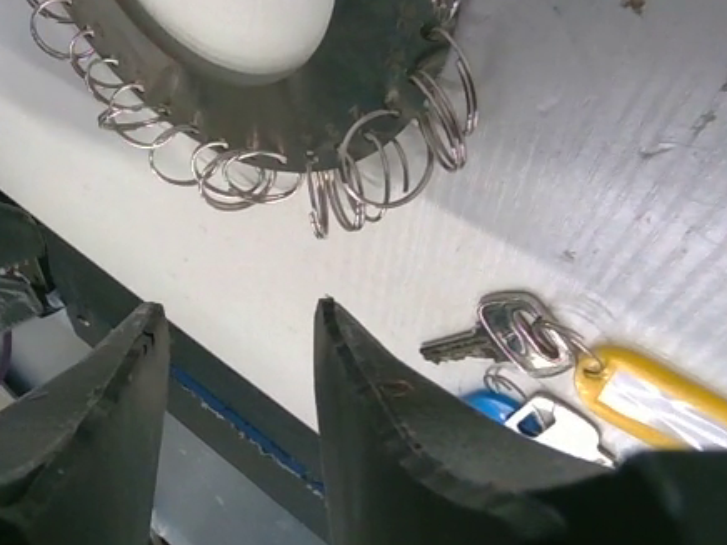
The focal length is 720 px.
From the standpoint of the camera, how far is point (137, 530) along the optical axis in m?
0.095

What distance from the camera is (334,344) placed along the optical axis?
0.115m

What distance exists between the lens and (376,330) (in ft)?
0.764

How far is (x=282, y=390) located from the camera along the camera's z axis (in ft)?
1.019

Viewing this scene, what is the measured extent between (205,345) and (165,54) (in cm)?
16.9

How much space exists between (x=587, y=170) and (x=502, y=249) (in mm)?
34

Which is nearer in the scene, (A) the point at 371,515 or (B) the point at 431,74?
(A) the point at 371,515

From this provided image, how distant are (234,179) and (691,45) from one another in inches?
5.39

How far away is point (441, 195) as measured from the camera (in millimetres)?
174

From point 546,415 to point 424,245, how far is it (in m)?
0.059

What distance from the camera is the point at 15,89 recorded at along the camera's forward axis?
0.270 meters

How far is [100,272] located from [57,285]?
0.267 ft

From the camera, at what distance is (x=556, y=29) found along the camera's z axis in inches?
5.11

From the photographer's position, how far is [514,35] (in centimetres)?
13.5

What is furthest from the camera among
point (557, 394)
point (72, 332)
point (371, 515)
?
point (72, 332)

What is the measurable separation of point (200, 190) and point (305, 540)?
282 millimetres

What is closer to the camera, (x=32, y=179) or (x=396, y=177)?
(x=396, y=177)

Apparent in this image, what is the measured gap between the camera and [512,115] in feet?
0.485

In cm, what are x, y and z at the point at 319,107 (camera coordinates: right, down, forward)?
(-1.1, -4.0, 17.0)

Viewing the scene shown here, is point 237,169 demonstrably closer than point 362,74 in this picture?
No

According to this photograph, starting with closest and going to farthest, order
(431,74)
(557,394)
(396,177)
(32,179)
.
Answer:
(431,74), (396,177), (557,394), (32,179)

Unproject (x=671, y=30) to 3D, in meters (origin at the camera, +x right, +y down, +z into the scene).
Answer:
(0.048, -0.039, 0.120)

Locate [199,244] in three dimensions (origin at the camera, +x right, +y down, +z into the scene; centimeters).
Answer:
(-6.3, -1.1, 26.5)
